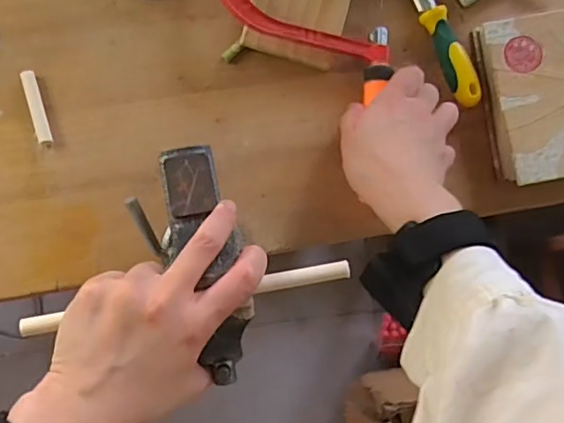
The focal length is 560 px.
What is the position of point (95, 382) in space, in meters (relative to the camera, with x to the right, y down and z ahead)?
(-0.097, 0.090, 0.287)

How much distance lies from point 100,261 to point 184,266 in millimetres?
129

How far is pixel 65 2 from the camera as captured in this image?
1.392ft

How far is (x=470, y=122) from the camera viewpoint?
0.45 metres

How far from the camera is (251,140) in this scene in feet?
1.42

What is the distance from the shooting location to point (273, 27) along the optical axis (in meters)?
0.41

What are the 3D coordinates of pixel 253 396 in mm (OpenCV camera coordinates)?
(-54, 350, 1046)

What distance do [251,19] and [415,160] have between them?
16.1 centimetres

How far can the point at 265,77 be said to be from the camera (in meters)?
0.44

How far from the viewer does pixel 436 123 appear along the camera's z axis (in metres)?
0.41

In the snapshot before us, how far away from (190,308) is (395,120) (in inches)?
7.36

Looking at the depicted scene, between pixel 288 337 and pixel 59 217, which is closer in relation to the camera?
pixel 59 217

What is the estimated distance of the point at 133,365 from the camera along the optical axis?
29.2cm

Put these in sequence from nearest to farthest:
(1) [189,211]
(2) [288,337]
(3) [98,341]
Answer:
(3) [98,341] < (1) [189,211] < (2) [288,337]

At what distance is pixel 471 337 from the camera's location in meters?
0.26

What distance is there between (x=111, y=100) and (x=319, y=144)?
164 millimetres

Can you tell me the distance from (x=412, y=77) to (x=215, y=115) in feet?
0.49

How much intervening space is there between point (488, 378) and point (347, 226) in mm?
186

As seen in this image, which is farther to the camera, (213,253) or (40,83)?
(40,83)

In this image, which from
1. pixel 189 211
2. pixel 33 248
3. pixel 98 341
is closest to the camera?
pixel 98 341

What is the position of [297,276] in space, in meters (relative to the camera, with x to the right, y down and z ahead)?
(0.009, 0.040, 0.338)

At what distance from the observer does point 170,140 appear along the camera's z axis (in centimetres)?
42.5
